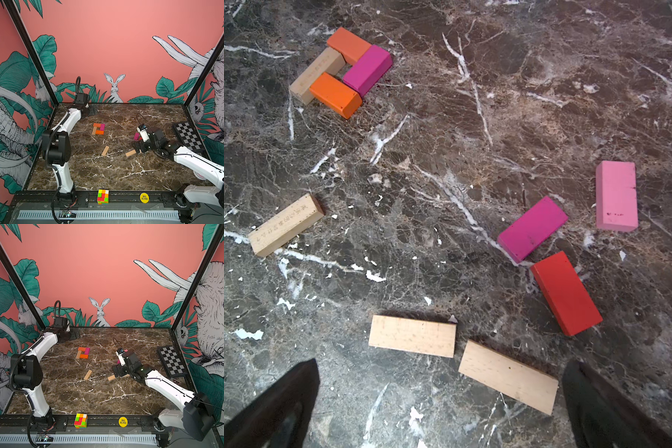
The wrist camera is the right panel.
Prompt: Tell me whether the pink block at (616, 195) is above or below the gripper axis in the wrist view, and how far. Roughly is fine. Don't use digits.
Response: Up by one centimetre

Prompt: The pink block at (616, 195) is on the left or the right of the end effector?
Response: Right

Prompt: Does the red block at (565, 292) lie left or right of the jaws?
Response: Right

